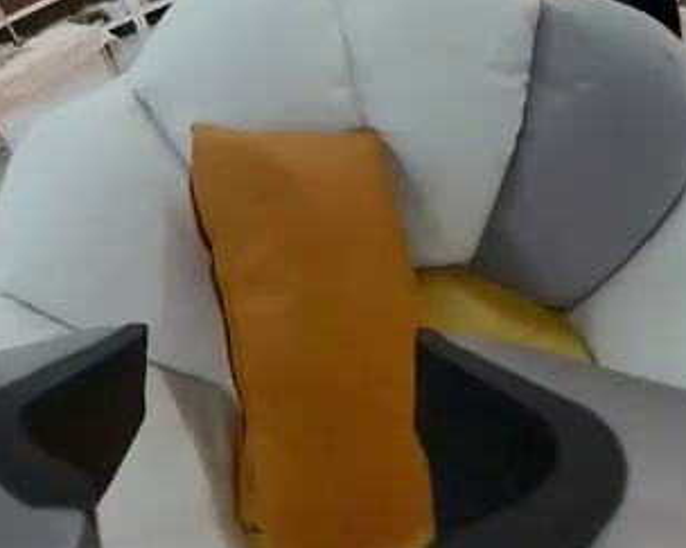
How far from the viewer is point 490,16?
0.256 m

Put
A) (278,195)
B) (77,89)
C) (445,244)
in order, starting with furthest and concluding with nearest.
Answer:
(77,89)
(445,244)
(278,195)

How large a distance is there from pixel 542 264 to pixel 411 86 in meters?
0.242

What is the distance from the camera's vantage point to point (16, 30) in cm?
159.1

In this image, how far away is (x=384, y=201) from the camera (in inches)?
10.12

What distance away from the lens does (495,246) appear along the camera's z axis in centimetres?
39.4

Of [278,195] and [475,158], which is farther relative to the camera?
[475,158]

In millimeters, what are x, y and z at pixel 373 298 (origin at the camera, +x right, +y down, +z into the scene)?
(20, 17, 239)

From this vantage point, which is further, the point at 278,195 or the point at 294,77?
the point at 294,77

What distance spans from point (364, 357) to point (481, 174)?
22.5cm

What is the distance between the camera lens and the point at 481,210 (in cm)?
36.9

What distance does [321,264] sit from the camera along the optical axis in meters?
0.226

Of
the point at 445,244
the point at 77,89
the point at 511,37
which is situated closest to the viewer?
the point at 511,37

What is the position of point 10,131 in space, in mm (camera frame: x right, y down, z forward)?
(-1059, -377, 705)

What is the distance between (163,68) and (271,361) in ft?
0.905

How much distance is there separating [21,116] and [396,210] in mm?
1206

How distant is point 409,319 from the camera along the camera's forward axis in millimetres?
255

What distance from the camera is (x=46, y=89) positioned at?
71.4cm

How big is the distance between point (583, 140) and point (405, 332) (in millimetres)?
252

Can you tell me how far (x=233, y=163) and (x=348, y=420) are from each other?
0.632ft

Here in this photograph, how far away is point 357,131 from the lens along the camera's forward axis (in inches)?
12.10

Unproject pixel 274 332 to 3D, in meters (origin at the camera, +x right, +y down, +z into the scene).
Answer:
(-0.043, 0.038, 0.221)

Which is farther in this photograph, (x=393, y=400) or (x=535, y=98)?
(x=535, y=98)
